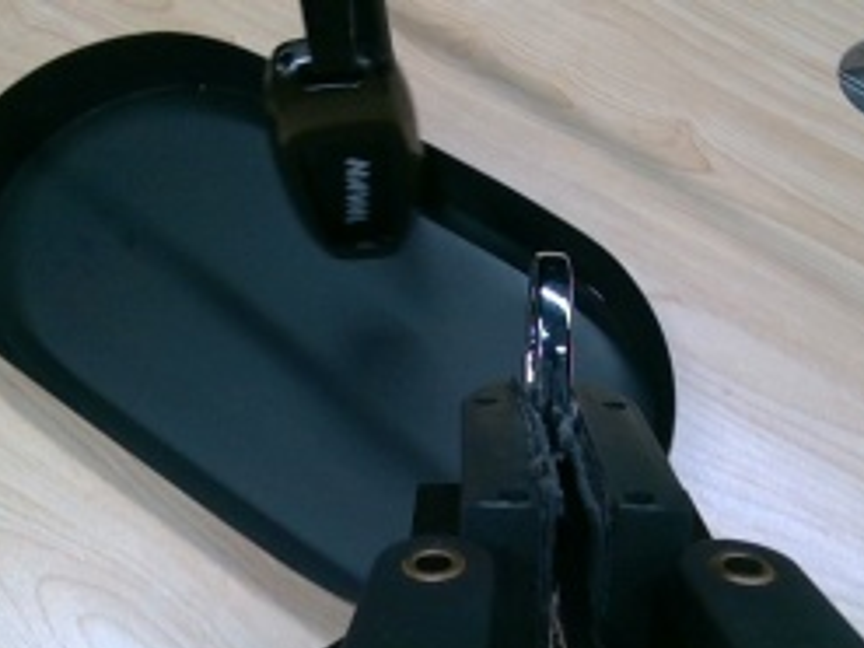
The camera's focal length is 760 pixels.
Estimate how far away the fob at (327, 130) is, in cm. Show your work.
Actual size ≈ 3.7 cm
Endpoints: (278, 143), (411, 110)
Apparent size = √((411 - 278)² + (143 - 110)²) = 137 px
Depth = focal length · actual size / apparent size = 760 · 3.7 / 137 = 20.5 cm
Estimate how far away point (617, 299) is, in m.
0.280
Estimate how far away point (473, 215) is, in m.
0.302
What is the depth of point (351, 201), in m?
0.223
